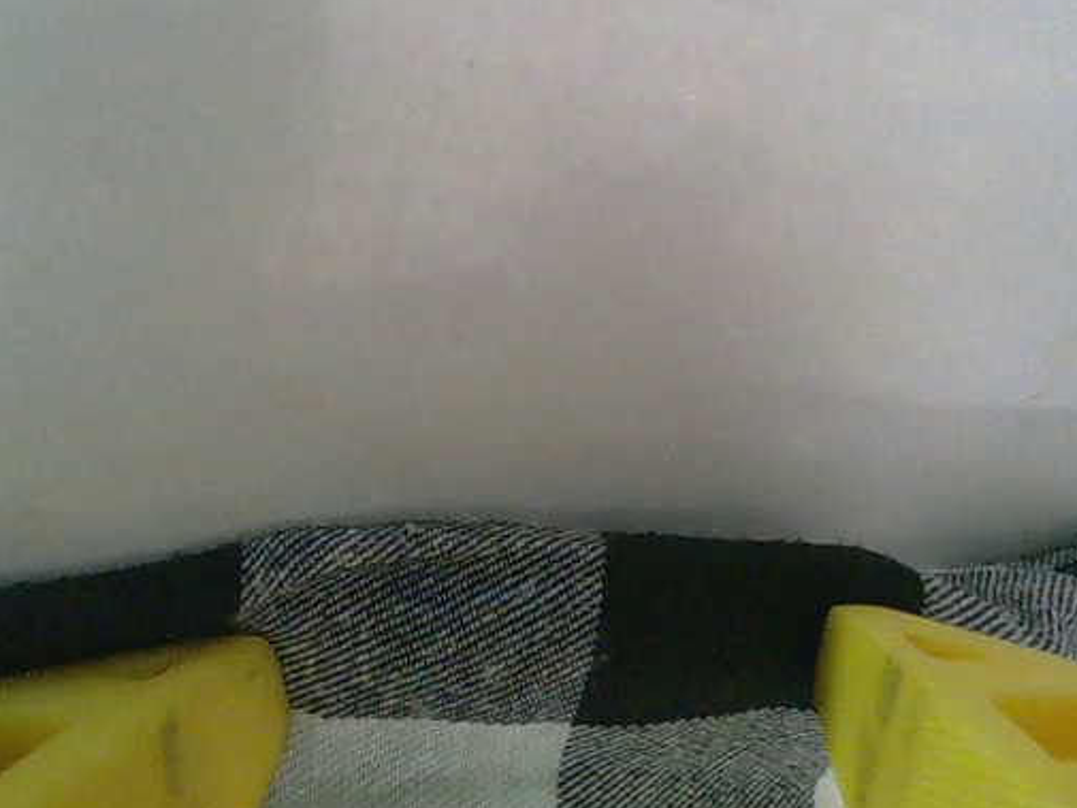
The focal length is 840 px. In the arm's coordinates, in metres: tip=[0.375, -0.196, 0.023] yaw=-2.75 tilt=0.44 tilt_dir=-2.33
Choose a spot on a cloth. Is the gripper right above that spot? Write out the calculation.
Cloth: pixel (510, 687)
Going straight down, the gripper lands at: (522, 652)
Offset right in the picture ≈ -0.002 m
Offset up in the picture ≈ -0.003 m
Picture right, in the arm's axes = (cos(yaw), sin(yaw)) = (cos(-2.75), sin(-2.75)) = (-0.924, -0.382)
Picture up, in the arm's axes = (-sin(yaw), cos(yaw)) = (0.382, -0.924)
Move = offset right × picture right + offset up × picture up = -0.002 × (-0.924, -0.382) + (-0.003) × (0.382, -0.924) = (0.001, 0.004) m
Goal = tip + move = (0.375, -0.196) + (0.001, 0.004) = (0.376, -0.192) m
Distance to move = √(0.001² + 0.004²) = 0.004 m
Lined up (within 0.02 m)? 0.004 < 0.02, so yes
